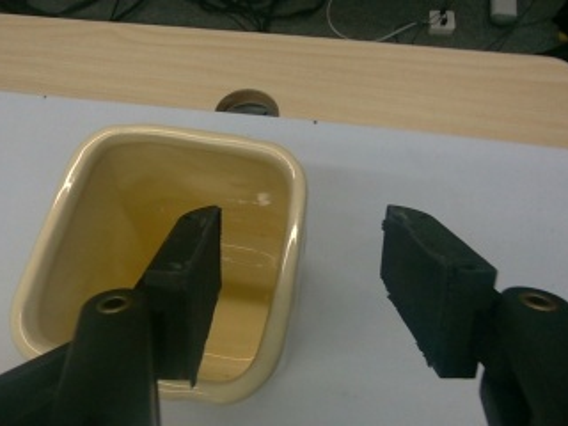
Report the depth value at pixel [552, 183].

22.9 cm.

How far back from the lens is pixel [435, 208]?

22.6 cm.

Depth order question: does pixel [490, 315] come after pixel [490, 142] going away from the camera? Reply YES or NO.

NO.

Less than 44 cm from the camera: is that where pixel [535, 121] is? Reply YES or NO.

YES.

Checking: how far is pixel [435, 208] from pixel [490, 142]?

5.8 cm.

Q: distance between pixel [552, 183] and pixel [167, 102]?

26.1 cm.

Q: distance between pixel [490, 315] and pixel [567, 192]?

19.9 cm.

